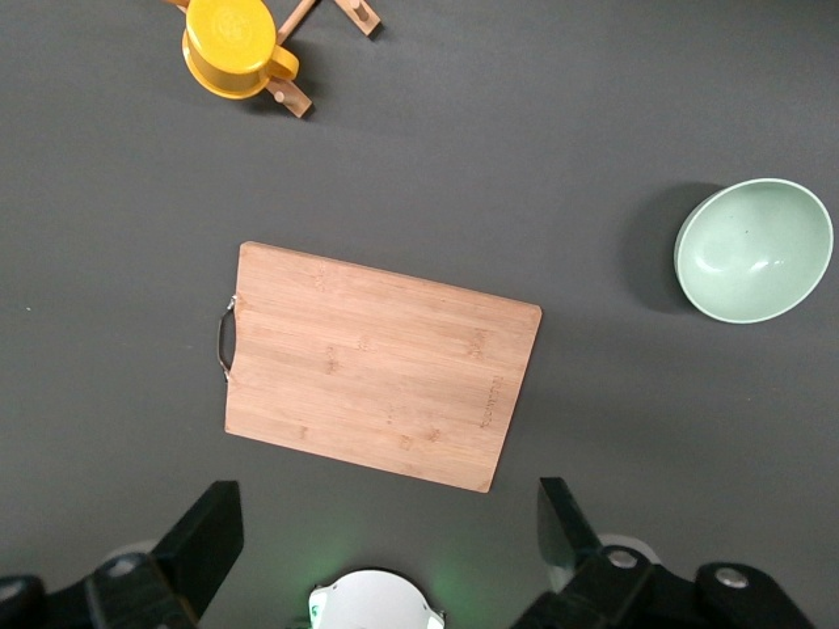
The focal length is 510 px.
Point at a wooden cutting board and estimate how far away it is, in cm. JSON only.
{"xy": [371, 367], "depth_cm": 57.4}
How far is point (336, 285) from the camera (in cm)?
54.9
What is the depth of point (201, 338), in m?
0.594
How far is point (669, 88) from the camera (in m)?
0.476
